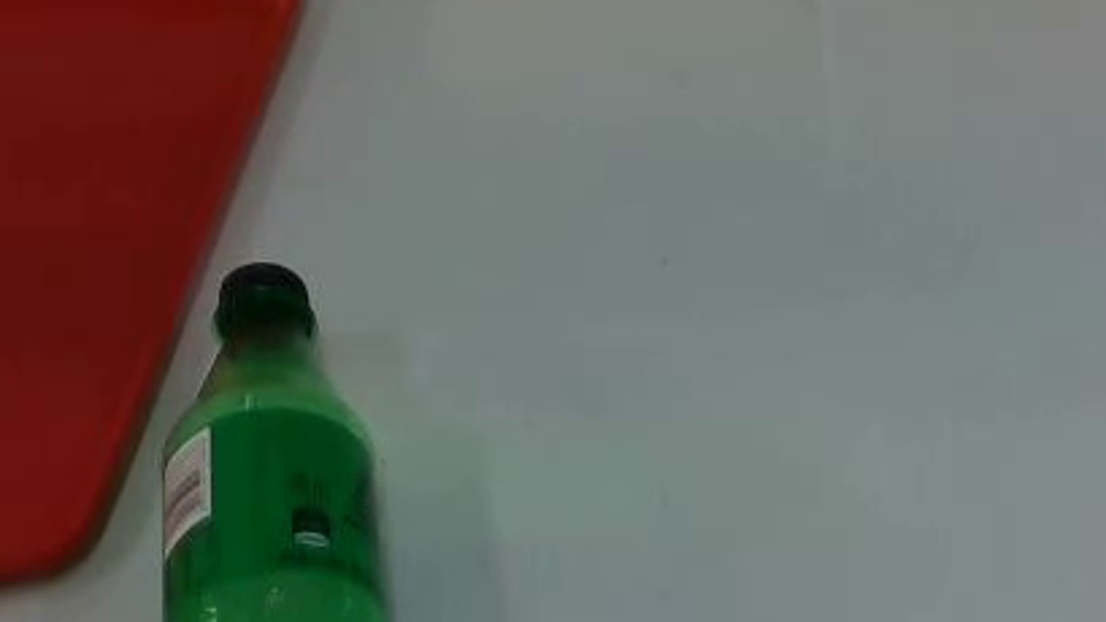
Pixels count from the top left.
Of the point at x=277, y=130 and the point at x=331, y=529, the point at x=331, y=529 is higher.
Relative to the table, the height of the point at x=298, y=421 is 6 cm.
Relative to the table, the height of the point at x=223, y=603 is 6 cm.
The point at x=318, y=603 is 5 cm above the table.
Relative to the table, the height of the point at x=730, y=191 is 0 cm.
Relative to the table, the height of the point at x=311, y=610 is 5 cm.
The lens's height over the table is 38 cm.
